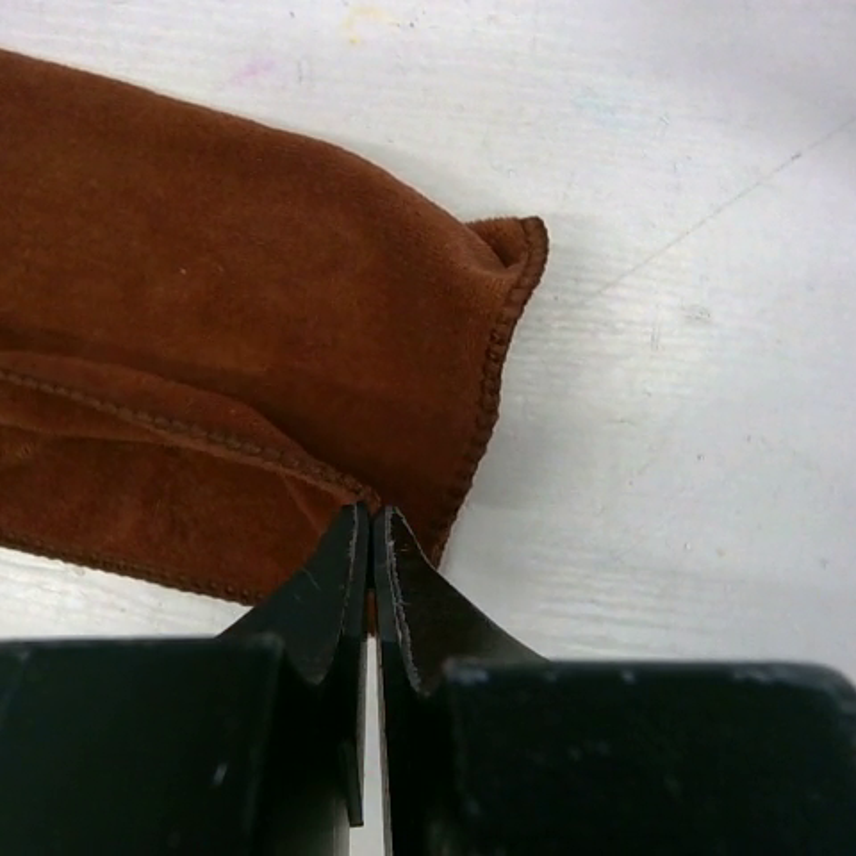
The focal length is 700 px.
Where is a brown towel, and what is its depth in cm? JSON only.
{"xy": [120, 329], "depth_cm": 20.8}
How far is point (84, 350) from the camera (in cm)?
20.9
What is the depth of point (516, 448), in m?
0.20
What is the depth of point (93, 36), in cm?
21.0
